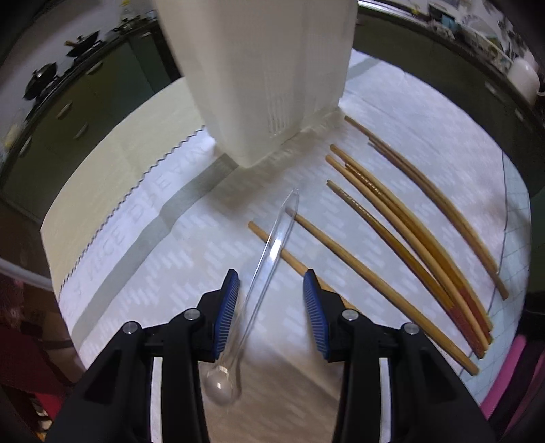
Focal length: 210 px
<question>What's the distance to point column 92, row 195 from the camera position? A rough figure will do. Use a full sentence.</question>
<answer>The distance between the lens and point column 92, row 195 is 18 centimeters.</answer>
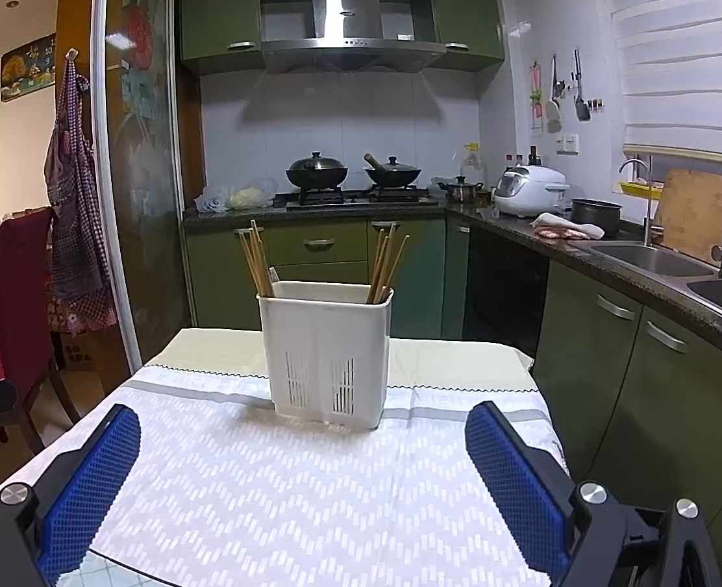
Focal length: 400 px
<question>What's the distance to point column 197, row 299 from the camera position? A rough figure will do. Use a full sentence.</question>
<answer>The distance between the lens and point column 197, row 299 is 191 centimeters.</answer>
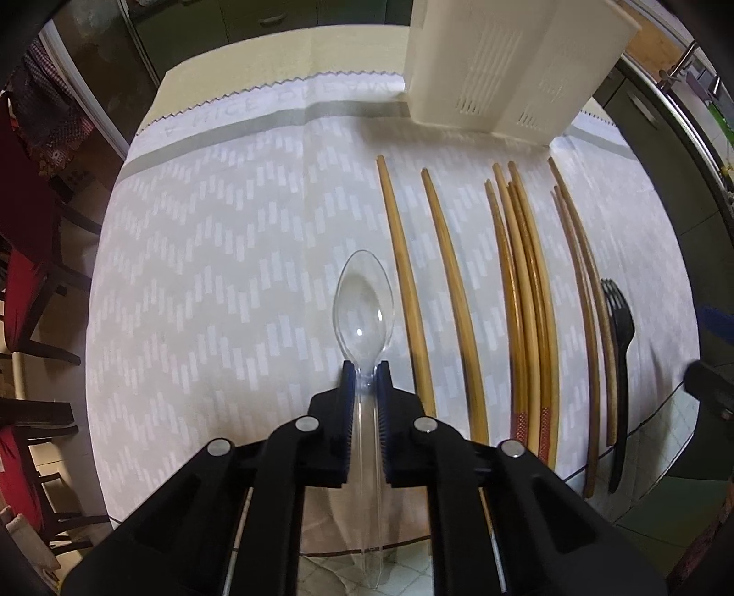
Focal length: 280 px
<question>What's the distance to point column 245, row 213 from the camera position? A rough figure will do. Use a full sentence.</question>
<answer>The distance between the lens and point column 245, row 213 is 15 centimeters.</answer>
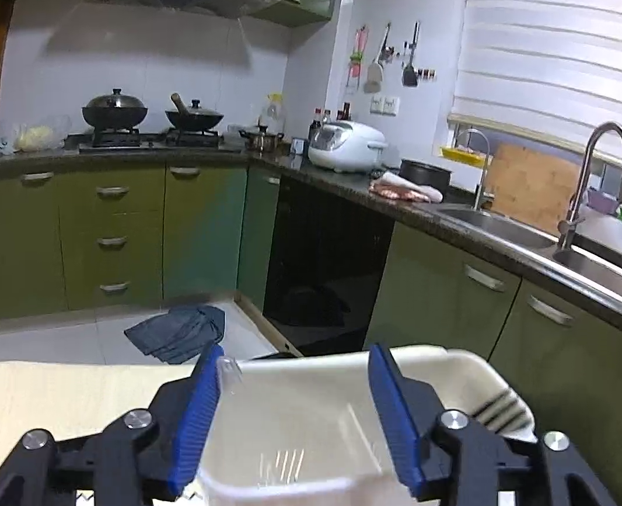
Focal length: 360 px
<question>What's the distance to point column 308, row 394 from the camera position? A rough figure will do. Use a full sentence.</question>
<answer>The distance between the lens and point column 308, row 394 is 15 centimeters.</answer>
